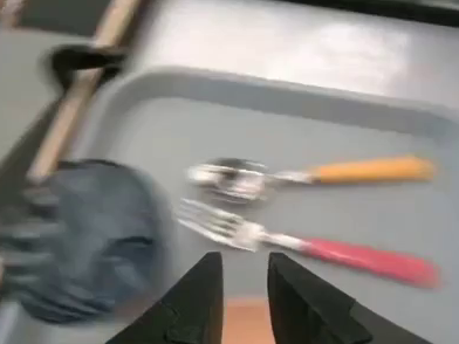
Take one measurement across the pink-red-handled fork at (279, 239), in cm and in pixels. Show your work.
True size ≈ 23.6 cm
Edge pixels: (177, 214), (438, 280)
Apparent size = √((438 - 177)² + (280 - 214)²) = 269 px
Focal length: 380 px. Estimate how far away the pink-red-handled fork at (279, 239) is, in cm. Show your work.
Distance = focal length × true size / apparent size = 380 × 23.6 / 269 = 33.3 cm
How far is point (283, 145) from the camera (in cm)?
38.9
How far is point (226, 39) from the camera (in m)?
0.457
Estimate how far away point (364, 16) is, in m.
0.452
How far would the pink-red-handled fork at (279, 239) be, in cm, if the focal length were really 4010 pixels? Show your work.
Distance = focal length × true size / apparent size = 4010 × 23.6 / 269 = 351.8 cm
